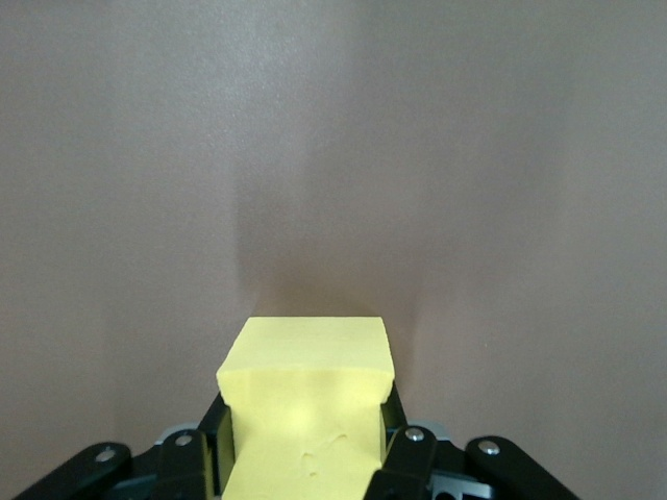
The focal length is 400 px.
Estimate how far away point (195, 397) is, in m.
0.192
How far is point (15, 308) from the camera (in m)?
0.188
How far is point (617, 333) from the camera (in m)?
0.190
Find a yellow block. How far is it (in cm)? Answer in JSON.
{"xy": [304, 382], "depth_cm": 13.0}
